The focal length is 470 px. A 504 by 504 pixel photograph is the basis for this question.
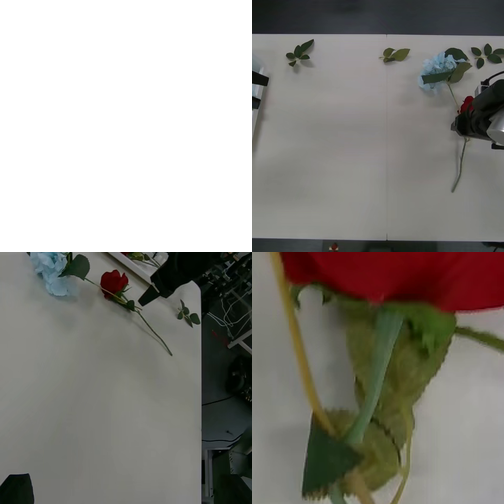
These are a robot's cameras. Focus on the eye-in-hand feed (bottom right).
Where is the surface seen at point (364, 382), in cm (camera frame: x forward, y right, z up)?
(16.1, -0.5, -0.1)

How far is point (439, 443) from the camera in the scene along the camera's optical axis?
0.622 ft

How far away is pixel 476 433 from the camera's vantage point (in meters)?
0.191

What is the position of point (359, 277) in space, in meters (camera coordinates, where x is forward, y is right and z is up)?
(0.117, -0.005, 0.025)

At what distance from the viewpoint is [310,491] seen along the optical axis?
146mm

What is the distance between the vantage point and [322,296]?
0.171 meters

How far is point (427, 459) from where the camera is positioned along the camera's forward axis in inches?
7.48

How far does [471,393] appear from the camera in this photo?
188 mm

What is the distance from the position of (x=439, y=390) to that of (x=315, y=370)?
0.159ft

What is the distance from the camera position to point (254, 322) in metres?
0.170

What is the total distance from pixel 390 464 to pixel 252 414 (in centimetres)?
5.6

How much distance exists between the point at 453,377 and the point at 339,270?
3.32 inches

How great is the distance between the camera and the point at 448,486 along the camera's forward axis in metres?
0.194

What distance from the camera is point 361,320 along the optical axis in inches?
6.40

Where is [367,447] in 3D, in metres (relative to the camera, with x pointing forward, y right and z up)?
(0.159, -0.004, -0.023)

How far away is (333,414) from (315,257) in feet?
0.201
